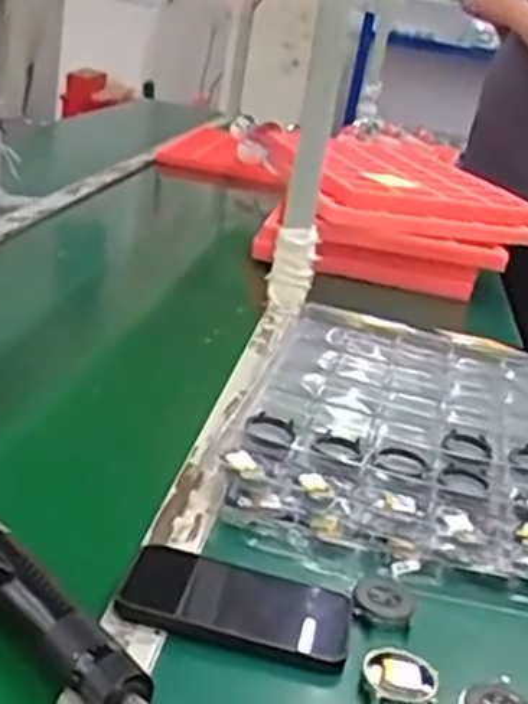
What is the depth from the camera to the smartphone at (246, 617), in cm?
60.4
